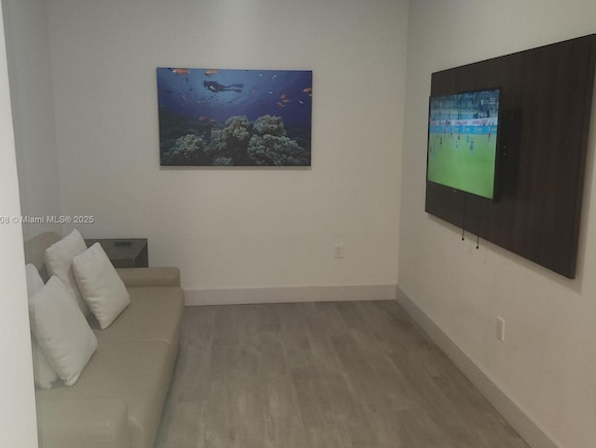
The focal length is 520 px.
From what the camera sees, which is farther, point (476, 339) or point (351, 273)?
point (351, 273)

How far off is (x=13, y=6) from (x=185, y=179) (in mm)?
1669

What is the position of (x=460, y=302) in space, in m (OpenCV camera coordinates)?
(1.04, 0.50, 3.33)

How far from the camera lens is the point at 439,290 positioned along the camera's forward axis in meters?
3.69

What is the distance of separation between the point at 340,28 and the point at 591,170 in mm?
2628

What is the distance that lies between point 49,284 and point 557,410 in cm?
236

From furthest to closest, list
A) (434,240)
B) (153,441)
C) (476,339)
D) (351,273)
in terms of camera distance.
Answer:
(351,273), (434,240), (476,339), (153,441)

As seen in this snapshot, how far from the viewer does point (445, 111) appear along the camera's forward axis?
3.32 metres

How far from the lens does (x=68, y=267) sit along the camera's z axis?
9.24 feet

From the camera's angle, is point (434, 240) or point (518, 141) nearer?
point (518, 141)

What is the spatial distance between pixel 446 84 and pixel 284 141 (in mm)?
1408

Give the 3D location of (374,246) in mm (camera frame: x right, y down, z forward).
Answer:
(673, 200, 4577)

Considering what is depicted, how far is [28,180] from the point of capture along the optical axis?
11.6ft

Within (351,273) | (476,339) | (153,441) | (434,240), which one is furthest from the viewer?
(351,273)

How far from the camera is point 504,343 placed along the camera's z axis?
281cm

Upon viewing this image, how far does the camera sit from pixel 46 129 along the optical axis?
12.7ft

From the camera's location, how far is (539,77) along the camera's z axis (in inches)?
94.7

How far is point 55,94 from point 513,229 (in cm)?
344

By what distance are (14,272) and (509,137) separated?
7.60 feet

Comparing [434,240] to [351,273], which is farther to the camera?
[351,273]

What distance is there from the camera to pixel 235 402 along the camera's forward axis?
9.57 ft

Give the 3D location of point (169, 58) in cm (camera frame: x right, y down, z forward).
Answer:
(-101, -131, 405)

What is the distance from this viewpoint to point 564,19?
7.48ft
